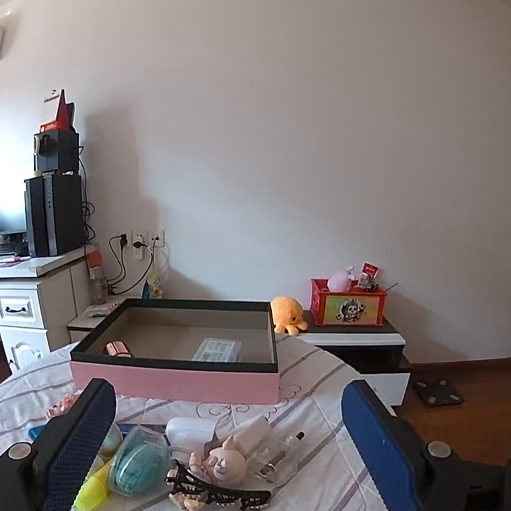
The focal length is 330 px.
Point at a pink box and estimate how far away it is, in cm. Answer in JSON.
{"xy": [163, 335], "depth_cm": 59.6}
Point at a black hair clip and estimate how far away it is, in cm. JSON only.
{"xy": [192, 493], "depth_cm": 23.7}
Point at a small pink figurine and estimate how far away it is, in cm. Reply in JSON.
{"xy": [340, 281], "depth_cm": 142.9}
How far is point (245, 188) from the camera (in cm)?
150.6
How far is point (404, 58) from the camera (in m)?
1.225
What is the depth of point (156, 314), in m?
0.630
